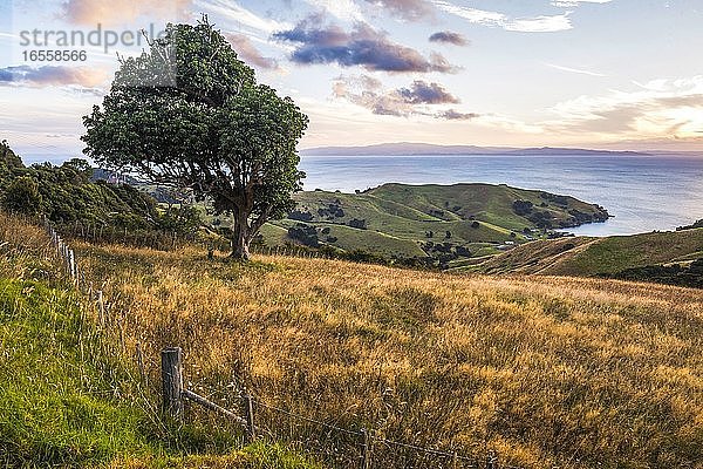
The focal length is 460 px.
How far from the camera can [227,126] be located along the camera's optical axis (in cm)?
2027

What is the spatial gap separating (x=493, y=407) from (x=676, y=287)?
3660 cm

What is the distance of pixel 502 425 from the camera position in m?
7.94

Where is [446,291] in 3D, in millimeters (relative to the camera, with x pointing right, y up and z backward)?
(4071, -2422, -19469)

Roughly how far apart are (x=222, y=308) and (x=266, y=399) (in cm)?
519

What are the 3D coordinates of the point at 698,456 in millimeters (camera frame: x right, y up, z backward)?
(5975, -3819, -7855)

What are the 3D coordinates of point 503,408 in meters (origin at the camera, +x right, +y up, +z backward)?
(2.80, -3.21, -8.44)

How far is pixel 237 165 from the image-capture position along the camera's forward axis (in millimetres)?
21984

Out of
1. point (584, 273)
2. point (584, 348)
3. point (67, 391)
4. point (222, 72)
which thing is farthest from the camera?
point (584, 273)

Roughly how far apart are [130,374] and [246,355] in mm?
2295

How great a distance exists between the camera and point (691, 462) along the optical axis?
25.1ft

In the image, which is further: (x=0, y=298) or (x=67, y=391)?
(x=0, y=298)

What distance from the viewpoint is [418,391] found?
8664 millimetres

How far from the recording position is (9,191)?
3038 cm

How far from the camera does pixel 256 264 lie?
936 inches

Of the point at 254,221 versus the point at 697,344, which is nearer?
the point at 697,344

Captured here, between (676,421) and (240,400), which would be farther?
(676,421)

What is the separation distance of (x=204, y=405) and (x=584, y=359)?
10.0 m

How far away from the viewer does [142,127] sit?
67.5 feet

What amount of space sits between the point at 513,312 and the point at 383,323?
546 cm

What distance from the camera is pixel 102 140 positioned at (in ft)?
68.9

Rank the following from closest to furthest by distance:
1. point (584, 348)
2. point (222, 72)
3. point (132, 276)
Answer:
point (584, 348) → point (132, 276) → point (222, 72)

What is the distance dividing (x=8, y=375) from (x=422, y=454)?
6.04 m
